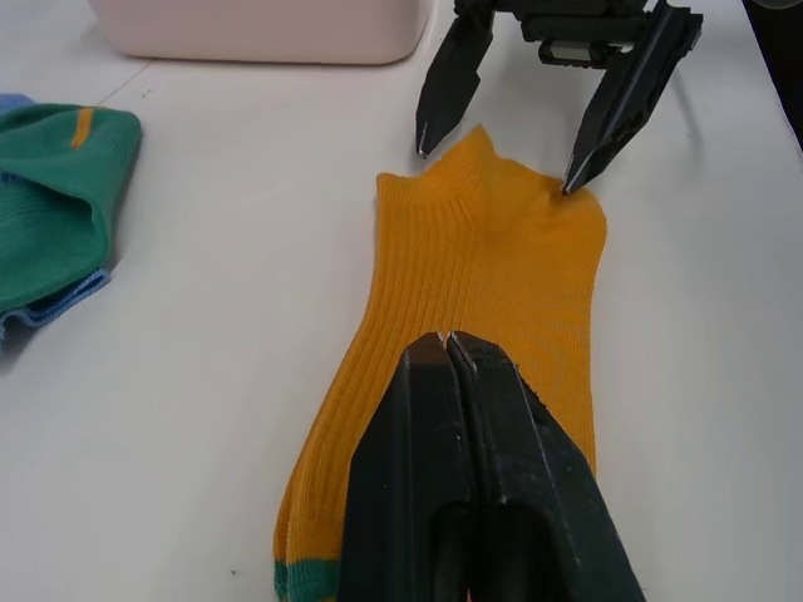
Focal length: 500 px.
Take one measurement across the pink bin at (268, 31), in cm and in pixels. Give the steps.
True size ≈ 21.0 cm
Endpoints: (104, 31), (420, 31)
Size in pixels = 420 − 104 = 316 px
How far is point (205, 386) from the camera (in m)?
0.165
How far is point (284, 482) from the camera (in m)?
0.139
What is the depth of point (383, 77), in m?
0.306
